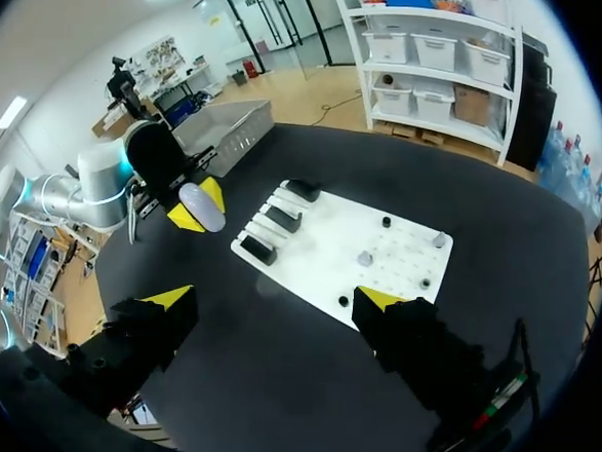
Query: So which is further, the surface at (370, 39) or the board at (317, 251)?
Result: the surface at (370, 39)
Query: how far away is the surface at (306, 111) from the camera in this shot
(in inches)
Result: 79.8 inches
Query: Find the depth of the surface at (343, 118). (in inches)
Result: 70.0 inches
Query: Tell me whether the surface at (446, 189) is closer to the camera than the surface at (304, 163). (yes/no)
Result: yes
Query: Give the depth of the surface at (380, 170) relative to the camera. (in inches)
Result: 13.6 inches
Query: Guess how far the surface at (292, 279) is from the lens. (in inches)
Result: 11.0 inches
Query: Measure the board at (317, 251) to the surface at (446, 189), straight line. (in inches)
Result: 9.0 inches
